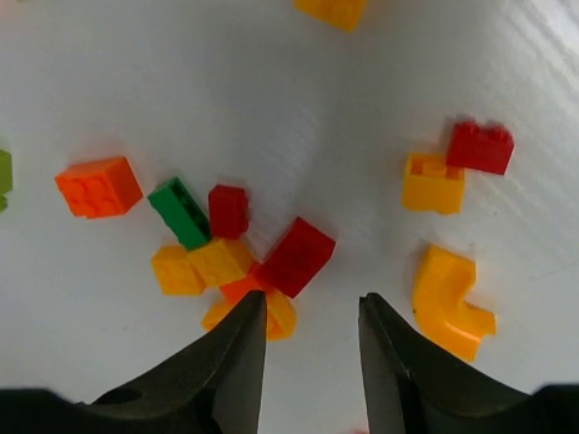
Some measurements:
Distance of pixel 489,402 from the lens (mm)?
65 millimetres
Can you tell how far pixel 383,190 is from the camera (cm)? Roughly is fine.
15 centimetres
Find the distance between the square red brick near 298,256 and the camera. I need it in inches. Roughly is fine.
6 inches
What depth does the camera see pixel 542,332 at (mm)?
159 millimetres
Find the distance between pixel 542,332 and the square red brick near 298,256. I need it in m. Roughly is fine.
0.09 metres
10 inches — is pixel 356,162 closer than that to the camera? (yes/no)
Yes
